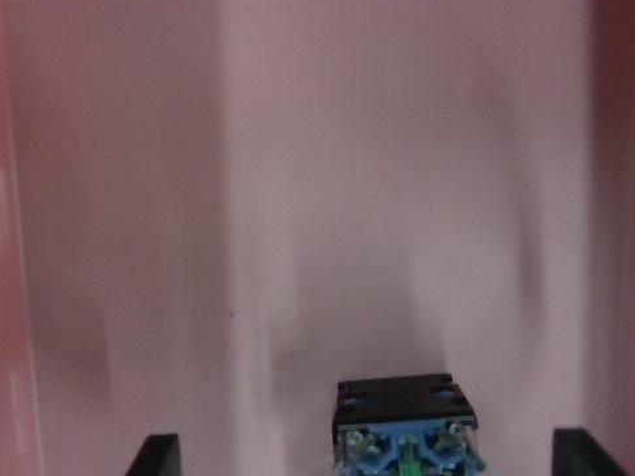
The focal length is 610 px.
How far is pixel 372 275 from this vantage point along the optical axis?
0.549 ft

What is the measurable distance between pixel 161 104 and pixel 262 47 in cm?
3.1

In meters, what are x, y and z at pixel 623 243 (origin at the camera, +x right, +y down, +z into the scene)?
(0.083, 0.002, 0.165)

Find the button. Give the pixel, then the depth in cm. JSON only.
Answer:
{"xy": [405, 460], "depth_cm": 14.4}

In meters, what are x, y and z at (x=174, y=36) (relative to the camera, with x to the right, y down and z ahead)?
(-0.038, -0.053, 0.160)

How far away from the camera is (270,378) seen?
172 millimetres

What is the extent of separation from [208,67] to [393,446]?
0.11 m

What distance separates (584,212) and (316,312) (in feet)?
0.25

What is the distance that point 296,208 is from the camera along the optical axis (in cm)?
16.6

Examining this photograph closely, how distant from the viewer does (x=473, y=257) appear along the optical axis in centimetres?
16.6

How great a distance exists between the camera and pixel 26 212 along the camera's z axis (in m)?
0.17

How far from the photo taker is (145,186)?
0.17 meters

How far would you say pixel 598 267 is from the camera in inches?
6.54

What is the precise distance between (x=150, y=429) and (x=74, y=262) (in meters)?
0.05

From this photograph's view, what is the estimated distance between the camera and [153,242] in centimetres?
16.7
